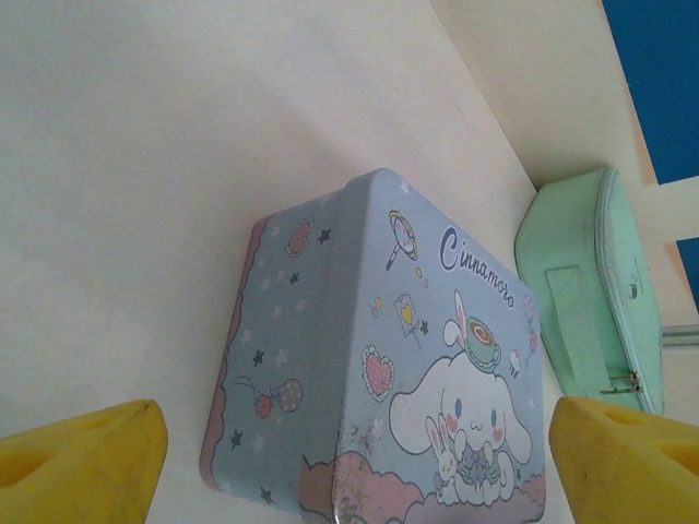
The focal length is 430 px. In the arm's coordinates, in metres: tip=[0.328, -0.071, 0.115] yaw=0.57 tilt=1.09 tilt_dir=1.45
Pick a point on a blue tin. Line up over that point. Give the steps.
Blue tin: at (371, 349)
Where the gripper would land: (144, 411)
Offset right in the image ≈ 0.038 m
Offset up in the image ≈ 0.019 m
Image right, in the arm's axes = (cos(yaw), sin(yaw)) = (cos(0.57), sin(0.57)) = (0.842, 0.540)
Image up, in the arm's axes = (-sin(yaw), cos(yaw)) = (-0.540, 0.842)
Move = offset right * image right + offset up * image up = 0.038 * (0.842, 0.540) + 0.019 * (-0.540, 0.842) = (0.022, 0.037) m
New position = tip + move = (0.328, -0.071) + (0.022, 0.037) = (0.350, -0.034) m
Distance to move = sqrt(0.022^2 + 0.037^2) = 0.043 m
Already lined up (within 0.02 m)? 0.043 >= 0.02, so no
